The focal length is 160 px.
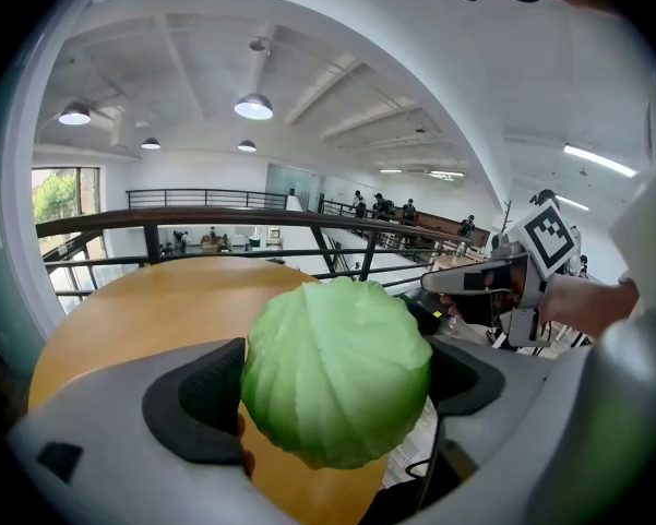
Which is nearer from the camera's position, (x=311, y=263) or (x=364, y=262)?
(x=364, y=262)

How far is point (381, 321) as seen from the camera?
7.5 centimetres

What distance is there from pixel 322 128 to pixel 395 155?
120.47 inches

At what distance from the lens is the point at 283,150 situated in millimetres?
5304

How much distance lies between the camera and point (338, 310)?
0.074 meters

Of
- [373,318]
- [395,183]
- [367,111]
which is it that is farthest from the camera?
[395,183]

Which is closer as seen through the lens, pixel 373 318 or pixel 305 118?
pixel 373 318

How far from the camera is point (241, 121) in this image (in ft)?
12.926

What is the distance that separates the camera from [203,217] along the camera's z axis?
2.136 ft

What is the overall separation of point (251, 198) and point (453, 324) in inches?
262.24

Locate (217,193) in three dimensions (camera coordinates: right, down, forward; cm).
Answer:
(-383.5, -235.0, 487.7)

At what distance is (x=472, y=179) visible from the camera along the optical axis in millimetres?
4262

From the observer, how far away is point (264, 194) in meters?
5.790

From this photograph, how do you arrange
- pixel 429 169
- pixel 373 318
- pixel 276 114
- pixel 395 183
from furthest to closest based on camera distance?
1. pixel 395 183
2. pixel 429 169
3. pixel 276 114
4. pixel 373 318

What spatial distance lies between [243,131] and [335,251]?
19.560ft

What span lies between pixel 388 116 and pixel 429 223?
4073mm

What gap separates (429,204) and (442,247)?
16.357 ft

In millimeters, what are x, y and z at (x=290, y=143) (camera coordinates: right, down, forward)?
(-1421, -4418, 5254)

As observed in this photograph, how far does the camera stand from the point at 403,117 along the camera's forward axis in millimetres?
3034

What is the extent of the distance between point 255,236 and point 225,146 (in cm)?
328.0

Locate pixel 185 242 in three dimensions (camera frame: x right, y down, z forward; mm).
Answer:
(-4654, -605, 4416)

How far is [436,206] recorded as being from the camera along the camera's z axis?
5.507 meters

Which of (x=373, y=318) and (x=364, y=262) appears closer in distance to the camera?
(x=373, y=318)
